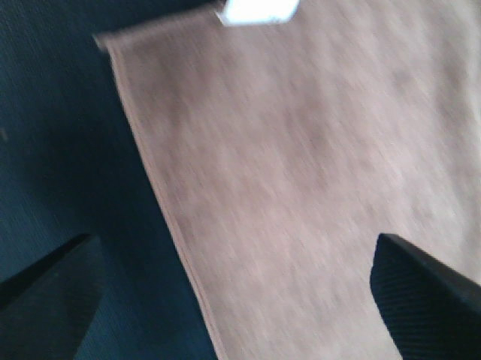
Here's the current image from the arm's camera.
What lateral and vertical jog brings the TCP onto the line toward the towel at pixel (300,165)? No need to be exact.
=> Right 32 millimeters / up 5 millimeters
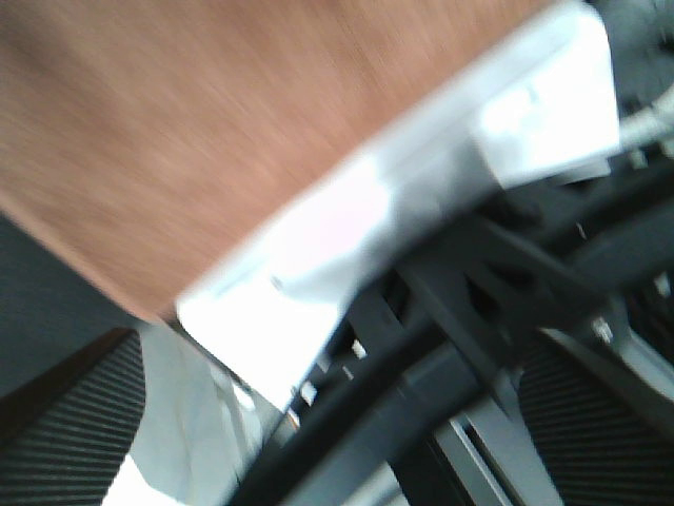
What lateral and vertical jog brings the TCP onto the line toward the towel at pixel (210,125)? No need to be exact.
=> Left 43 millimeters / up 41 millimeters
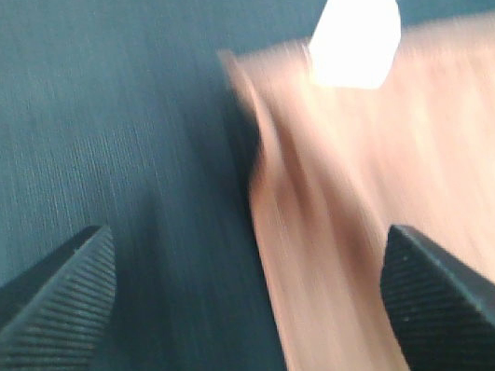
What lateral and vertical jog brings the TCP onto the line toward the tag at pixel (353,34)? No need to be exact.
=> Right 51 millimeters / up 41 millimeters
